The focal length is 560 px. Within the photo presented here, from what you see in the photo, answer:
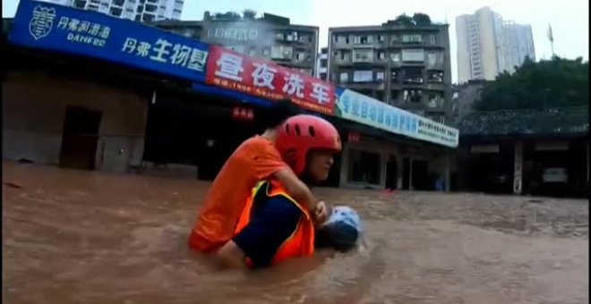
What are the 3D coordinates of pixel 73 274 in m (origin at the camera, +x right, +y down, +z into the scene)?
(-0.85, 0.47, 2.13)

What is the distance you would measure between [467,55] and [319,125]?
65893 mm

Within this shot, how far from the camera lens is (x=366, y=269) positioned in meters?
2.68

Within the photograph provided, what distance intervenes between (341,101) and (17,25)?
28.4 ft

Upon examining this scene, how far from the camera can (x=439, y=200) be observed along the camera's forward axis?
39.3 ft

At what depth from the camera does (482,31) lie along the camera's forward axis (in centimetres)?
6147

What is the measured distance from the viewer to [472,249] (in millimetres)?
3762

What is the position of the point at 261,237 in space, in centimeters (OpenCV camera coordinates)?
(-13, 33, 215)

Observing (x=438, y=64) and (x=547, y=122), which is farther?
(x=438, y=64)

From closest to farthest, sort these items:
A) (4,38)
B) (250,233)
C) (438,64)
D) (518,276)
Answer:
(250,233), (518,276), (4,38), (438,64)

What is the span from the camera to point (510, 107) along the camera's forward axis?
122ft

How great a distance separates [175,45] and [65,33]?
2.29 metres

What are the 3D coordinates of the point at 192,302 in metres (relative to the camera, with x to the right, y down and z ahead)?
(-0.35, 0.52, 1.90)

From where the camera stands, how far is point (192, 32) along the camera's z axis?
5100 cm

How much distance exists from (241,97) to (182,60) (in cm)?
172

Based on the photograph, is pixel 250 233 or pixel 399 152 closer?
pixel 250 233

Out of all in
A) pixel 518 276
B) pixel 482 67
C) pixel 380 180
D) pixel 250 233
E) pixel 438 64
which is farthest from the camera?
pixel 482 67

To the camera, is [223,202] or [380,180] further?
[380,180]

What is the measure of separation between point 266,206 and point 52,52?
995 centimetres

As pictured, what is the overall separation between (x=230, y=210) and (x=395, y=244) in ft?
5.69

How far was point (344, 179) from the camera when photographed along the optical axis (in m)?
19.3

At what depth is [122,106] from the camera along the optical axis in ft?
42.1

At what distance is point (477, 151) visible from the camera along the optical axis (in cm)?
2409
